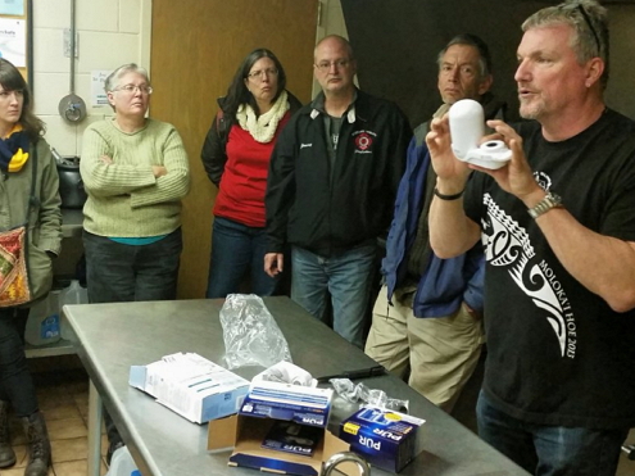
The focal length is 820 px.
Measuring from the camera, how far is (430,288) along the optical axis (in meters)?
2.32

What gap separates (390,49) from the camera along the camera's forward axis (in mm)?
3126

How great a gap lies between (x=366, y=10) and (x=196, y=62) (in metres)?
0.88

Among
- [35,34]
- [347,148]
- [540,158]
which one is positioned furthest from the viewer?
[35,34]

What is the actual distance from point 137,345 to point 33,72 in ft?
6.48

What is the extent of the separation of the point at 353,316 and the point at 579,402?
4.45 feet

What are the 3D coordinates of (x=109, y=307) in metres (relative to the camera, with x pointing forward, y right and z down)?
(2.02, -0.51, 0.17)

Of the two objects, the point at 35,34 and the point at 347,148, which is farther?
the point at 35,34

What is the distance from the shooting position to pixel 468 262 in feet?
7.53

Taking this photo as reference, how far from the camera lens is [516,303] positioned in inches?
63.4

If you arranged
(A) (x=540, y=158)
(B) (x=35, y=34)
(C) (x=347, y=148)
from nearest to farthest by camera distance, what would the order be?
(A) (x=540, y=158) → (C) (x=347, y=148) → (B) (x=35, y=34)

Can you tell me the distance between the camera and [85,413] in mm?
3317

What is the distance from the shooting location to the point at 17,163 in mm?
2775

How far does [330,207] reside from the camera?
9.05 ft

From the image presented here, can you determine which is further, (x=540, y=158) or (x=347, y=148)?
(x=347, y=148)

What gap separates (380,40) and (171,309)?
157cm

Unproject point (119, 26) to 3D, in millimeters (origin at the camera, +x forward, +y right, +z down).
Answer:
(3470, -839, -899)

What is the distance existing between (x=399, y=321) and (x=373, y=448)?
1.20m

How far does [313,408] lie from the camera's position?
1302 mm

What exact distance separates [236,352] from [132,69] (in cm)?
151

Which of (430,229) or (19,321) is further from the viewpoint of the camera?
(19,321)

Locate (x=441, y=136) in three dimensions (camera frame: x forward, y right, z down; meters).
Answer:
(1.59, 0.24, -0.20)

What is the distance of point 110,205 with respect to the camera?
2.92m
